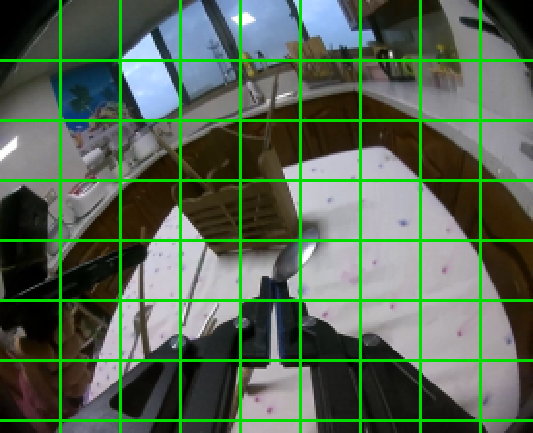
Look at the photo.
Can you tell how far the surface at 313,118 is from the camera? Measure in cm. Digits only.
104.1
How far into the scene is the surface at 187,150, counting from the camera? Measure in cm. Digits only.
128.3
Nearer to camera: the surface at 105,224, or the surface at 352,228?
surface at 352,228
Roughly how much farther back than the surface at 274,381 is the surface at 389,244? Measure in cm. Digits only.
7.1
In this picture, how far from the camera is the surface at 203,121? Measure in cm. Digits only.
164.5
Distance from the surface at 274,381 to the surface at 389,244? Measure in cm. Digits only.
21.8
